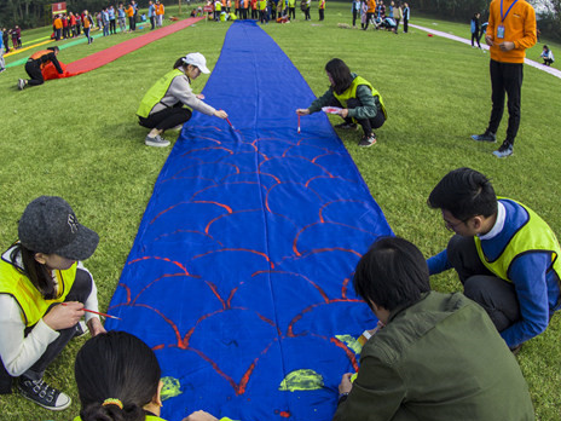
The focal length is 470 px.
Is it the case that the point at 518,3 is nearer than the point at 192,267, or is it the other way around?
the point at 192,267

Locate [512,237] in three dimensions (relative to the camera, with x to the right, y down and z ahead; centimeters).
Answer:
(112, 13, 230)

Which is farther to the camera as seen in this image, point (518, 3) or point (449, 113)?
point (449, 113)

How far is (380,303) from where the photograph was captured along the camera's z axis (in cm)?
177

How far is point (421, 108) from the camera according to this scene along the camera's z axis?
7.29 m

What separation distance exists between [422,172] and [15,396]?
4.04 metres

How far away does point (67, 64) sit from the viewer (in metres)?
12.7

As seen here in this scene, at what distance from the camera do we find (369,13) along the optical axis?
64.8 ft

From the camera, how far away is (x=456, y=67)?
11.8 meters

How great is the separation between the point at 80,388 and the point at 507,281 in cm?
207

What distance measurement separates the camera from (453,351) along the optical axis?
155 cm

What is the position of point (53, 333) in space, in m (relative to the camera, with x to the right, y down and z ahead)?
(-1.08, 0.58, 2.20)

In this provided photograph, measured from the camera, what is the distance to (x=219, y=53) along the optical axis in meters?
12.0

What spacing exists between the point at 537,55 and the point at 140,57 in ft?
51.9

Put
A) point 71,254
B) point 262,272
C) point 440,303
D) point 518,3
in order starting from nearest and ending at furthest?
1. point 440,303
2. point 71,254
3. point 262,272
4. point 518,3

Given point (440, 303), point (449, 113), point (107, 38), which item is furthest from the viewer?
point (107, 38)

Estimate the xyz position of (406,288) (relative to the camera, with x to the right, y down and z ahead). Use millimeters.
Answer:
(456, 281, 1706)

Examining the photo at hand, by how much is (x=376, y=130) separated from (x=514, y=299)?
13.1ft

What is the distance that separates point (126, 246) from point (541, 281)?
286cm

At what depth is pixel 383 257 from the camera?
1.74m

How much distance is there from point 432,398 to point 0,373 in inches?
83.0

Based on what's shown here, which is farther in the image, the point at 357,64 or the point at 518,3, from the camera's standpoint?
the point at 357,64

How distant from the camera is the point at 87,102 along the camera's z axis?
7683mm
